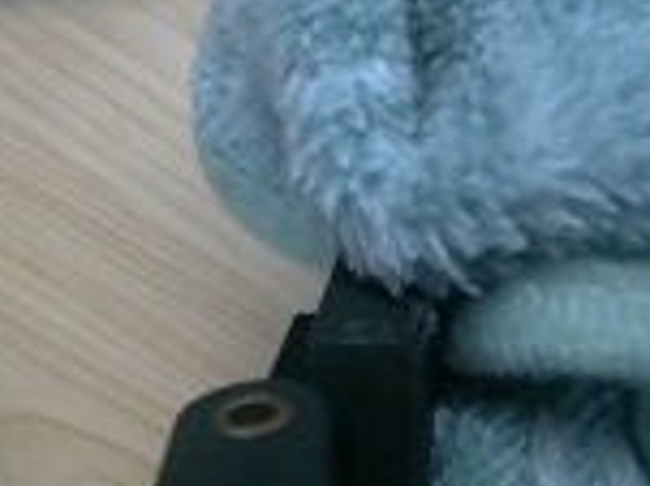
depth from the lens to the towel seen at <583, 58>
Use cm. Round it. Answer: 8
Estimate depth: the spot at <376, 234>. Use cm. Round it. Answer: 8
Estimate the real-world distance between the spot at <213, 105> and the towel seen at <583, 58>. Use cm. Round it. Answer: 4
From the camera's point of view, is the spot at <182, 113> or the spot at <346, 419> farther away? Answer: spot at <182, 113>
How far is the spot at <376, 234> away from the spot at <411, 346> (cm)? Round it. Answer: 1
